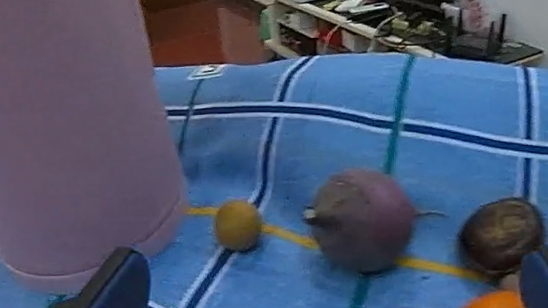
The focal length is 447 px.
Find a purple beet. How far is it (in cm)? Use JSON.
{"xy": [364, 220], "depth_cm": 19.7}
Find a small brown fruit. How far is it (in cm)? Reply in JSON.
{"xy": [237, 224], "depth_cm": 22.7}
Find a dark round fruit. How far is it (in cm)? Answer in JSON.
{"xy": [503, 233], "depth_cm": 20.0}
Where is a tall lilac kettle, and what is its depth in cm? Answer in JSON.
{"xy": [32, 91], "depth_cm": 16.3}
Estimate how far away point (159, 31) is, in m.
3.470
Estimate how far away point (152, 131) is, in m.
0.230
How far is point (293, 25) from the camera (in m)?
2.280
